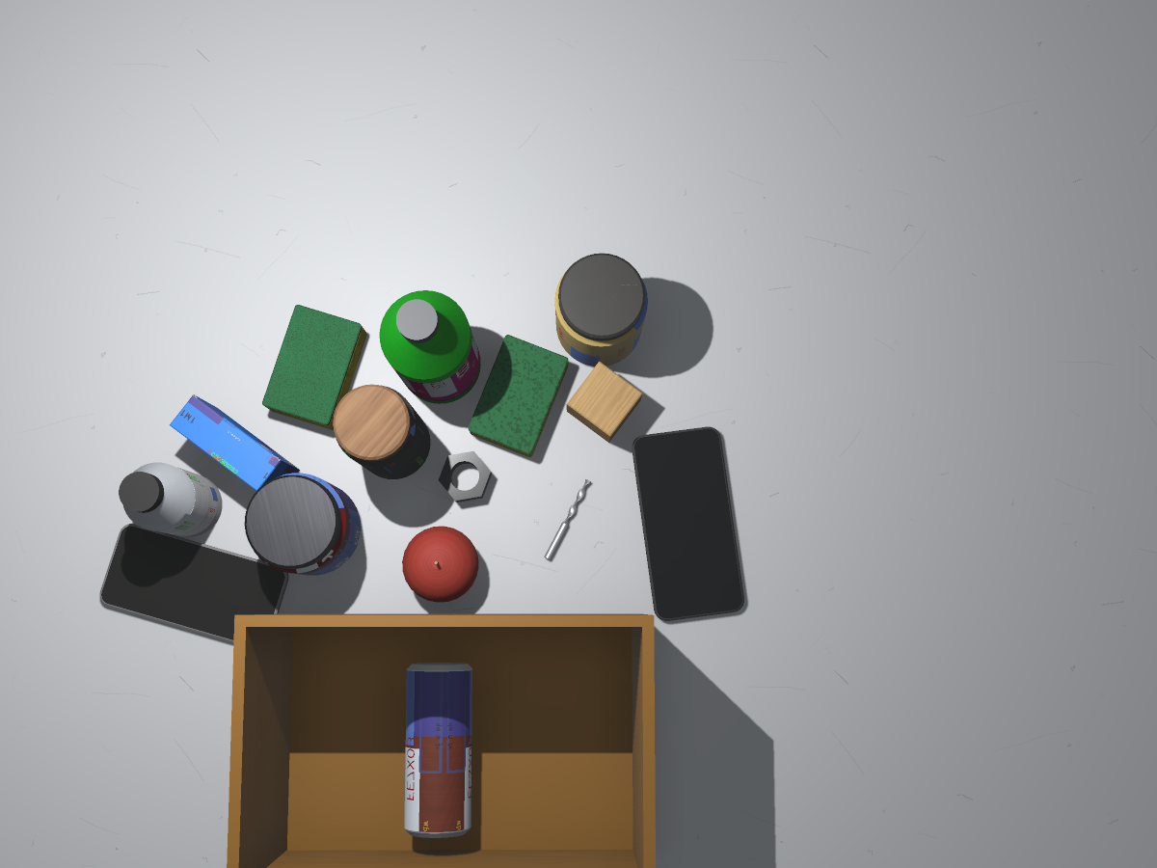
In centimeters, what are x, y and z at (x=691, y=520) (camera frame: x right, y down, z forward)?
(9.5, 7.3, 115.2)

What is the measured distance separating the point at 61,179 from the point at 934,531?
0.812 m

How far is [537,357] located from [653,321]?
0.109 metres

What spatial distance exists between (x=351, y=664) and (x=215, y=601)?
0.125m

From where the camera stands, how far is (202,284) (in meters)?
1.183

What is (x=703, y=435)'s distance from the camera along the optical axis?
1.161 meters

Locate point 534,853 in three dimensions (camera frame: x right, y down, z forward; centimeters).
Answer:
(-3.5, 33.9, 110.8)

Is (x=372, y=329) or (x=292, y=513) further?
(x=372, y=329)

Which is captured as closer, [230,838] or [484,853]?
[230,838]

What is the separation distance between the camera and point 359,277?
1185 mm

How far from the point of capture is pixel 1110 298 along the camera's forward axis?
3.892 feet

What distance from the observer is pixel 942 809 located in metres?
1.132

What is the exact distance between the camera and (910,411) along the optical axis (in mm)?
1173

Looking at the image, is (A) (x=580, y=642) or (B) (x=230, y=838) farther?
(A) (x=580, y=642)

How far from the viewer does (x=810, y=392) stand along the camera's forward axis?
3.854 ft

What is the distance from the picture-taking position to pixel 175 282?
118.4 cm

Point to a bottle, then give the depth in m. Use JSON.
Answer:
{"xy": [171, 500], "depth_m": 1.043}

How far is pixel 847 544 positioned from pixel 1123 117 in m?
0.453
